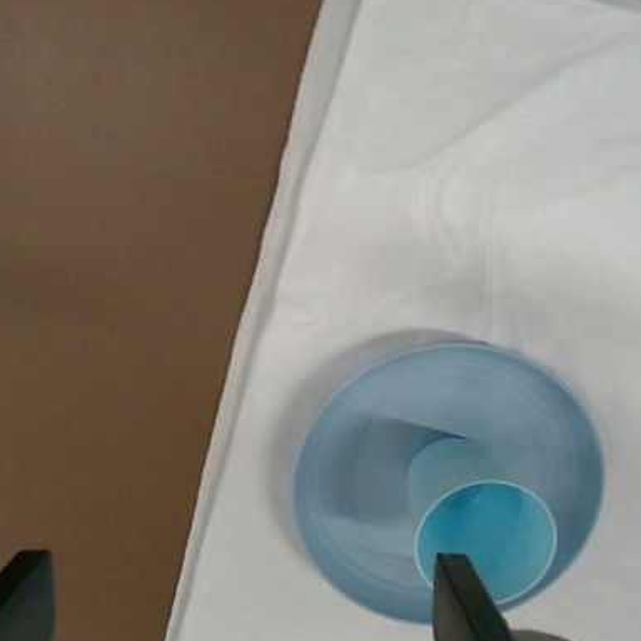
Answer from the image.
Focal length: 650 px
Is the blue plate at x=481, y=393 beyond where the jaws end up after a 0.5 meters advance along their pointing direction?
no
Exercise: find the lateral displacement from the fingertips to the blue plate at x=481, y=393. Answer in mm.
It comes to 135 millimeters to the right.
